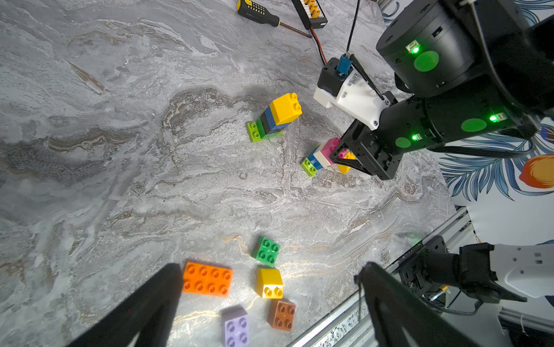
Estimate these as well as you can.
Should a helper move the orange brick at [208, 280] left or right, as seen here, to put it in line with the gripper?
Right.
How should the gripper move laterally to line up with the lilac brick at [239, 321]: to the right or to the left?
Left.
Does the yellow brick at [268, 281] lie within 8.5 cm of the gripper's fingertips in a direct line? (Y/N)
N.
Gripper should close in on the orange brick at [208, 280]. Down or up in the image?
Down.
